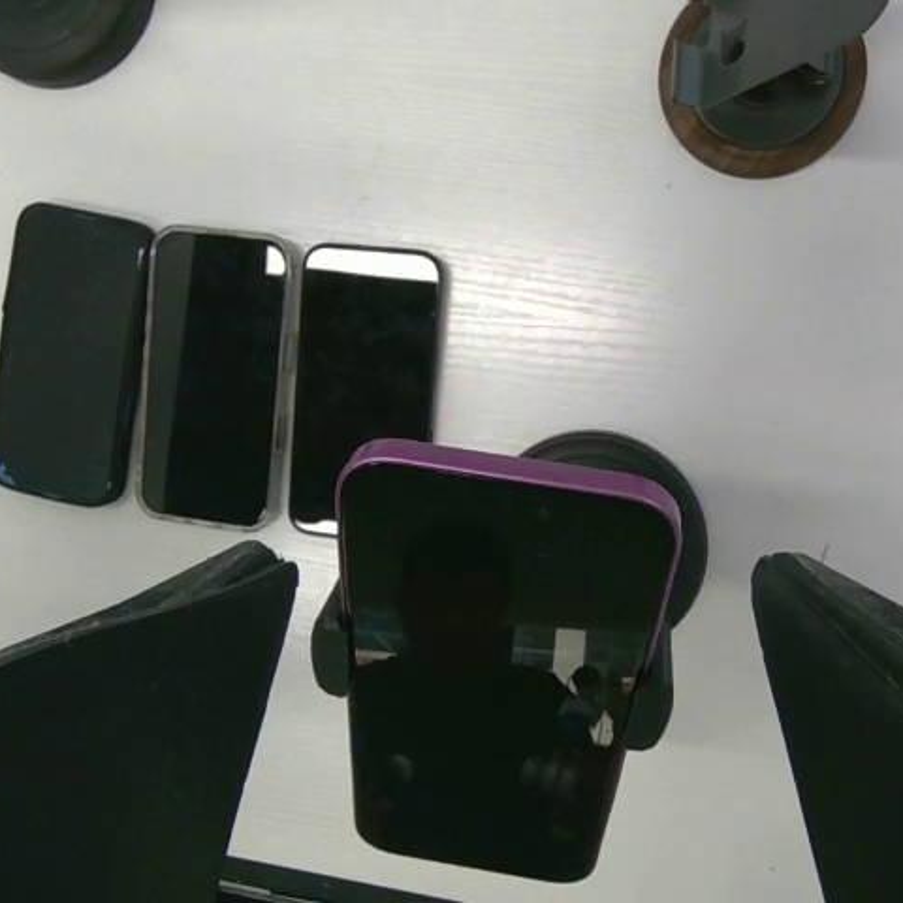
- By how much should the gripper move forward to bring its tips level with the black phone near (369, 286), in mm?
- 234 millimeters
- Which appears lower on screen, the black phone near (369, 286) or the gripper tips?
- the gripper tips
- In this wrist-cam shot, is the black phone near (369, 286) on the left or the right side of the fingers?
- left
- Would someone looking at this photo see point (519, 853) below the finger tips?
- yes
